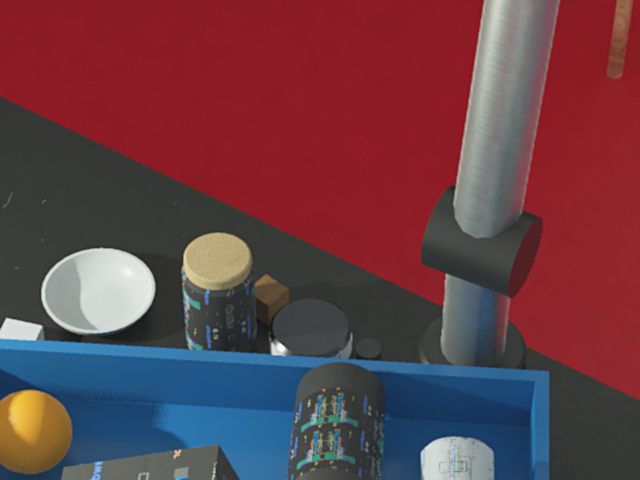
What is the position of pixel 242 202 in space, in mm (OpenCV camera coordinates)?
(-135, -65, 3554)

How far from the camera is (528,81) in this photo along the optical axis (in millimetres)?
1809

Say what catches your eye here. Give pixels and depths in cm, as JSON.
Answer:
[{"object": "jar", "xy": [219, 294], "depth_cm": 201.7}, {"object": "bowl", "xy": [98, 291], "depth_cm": 216.2}]

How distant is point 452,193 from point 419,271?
4.932ft

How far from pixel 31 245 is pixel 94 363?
9.50 inches

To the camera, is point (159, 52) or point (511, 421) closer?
point (511, 421)

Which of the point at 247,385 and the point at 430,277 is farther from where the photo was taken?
the point at 430,277

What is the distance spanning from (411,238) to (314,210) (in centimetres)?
17.9

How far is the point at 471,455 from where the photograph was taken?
73.89 inches

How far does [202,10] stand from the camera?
390.3cm

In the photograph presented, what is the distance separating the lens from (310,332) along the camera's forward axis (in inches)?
82.03

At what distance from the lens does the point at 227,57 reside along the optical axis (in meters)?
3.81

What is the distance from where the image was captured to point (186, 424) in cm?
204.2

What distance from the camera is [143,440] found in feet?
6.66

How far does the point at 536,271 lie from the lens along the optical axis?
344.4 cm

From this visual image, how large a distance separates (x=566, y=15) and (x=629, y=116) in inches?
11.58

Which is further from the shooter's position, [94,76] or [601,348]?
[94,76]

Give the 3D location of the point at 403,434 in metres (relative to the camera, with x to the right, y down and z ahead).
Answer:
(0.083, 0.194, 2.035)
